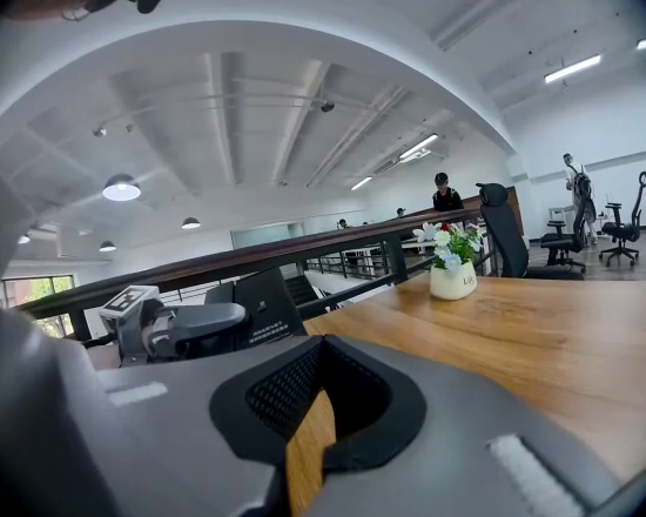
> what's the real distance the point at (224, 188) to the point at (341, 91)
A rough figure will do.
4.4 m
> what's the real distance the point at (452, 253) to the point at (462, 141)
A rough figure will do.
5.4 m
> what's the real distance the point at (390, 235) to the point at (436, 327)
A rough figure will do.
0.5 m
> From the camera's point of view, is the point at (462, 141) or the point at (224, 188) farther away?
the point at (224, 188)
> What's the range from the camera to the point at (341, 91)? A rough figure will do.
2.3 m
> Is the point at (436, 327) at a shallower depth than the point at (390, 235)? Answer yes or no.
yes
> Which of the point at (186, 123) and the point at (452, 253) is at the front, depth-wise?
the point at (452, 253)
